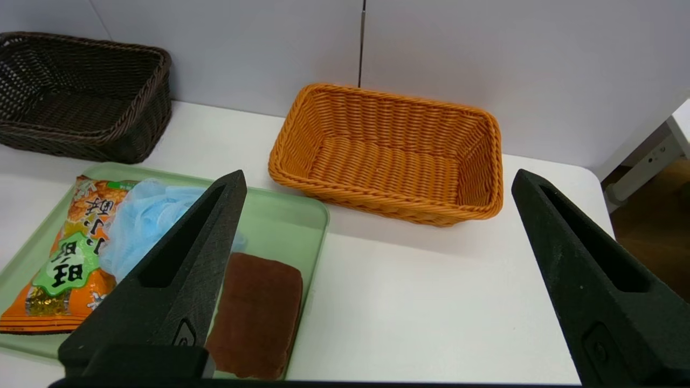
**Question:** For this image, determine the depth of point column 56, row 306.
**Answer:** about 382 millimeters

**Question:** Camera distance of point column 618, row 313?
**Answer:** about 68 millimeters

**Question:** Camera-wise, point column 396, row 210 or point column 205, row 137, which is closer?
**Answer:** point column 396, row 210

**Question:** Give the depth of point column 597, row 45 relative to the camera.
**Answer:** about 416 millimeters

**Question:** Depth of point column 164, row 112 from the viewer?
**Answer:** about 572 millimeters

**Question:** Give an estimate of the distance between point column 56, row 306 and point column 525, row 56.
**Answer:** about 628 millimeters

